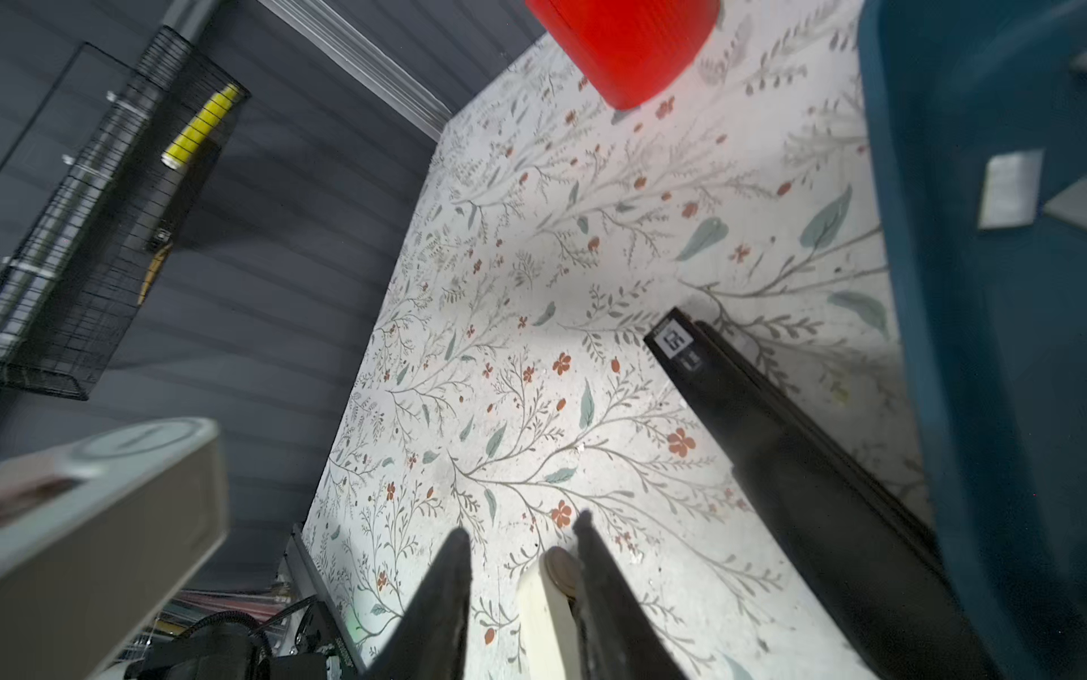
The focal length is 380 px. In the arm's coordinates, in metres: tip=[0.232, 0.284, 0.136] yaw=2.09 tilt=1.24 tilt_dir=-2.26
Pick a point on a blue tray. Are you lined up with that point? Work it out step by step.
Blue tray: at (975, 90)
Going straight down, the gripper lands at: (727, 576)
Error right in the picture ≈ 0.152 m
Error up in the picture ≈ 0.147 m
Picture right, in the arm's axes = (cos(yaw), sin(yaw)) = (cos(2.09), sin(2.09)) = (-0.496, 0.868)
Picture up, in the arm's axes = (-sin(yaw), cos(yaw)) = (-0.868, -0.496)
Move = error right * picture right + error up * picture up = 0.152 * (-0.496, 0.868) + 0.147 * (-0.868, -0.496) = (-0.203, 0.059) m
Goal = tip + move = (0.232, 0.284) + (-0.203, 0.059) = (0.029, 0.343) m
Distance to move = sqrt((-0.203)^2 + 0.059^2) = 0.211 m
Lined up (within 0.02 m)? 0.211 >= 0.02, so no
